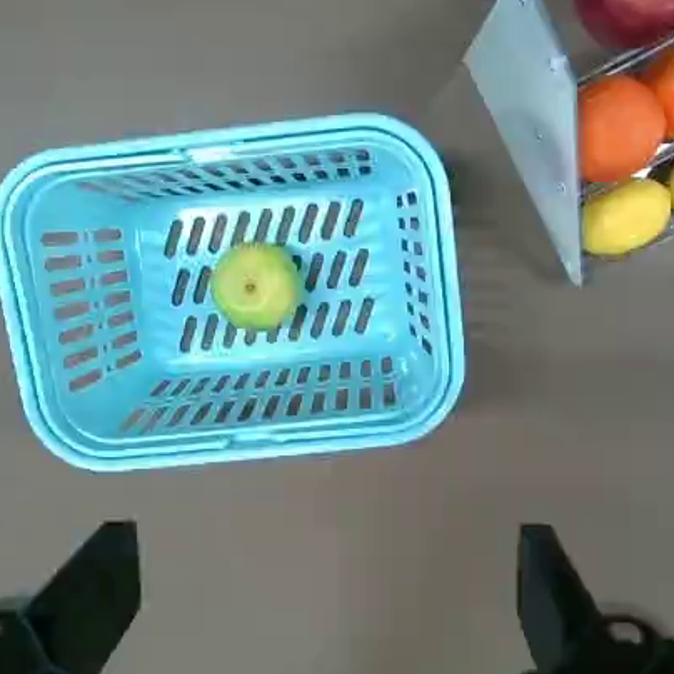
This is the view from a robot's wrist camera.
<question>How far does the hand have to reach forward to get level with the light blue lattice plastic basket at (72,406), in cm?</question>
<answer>33.2 cm</answer>
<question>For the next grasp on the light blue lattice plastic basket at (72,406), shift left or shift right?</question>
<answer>Left</answer>
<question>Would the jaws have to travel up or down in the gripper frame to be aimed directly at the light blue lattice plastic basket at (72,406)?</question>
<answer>Down</answer>
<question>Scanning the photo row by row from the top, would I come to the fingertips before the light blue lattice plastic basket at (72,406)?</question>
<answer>No</answer>
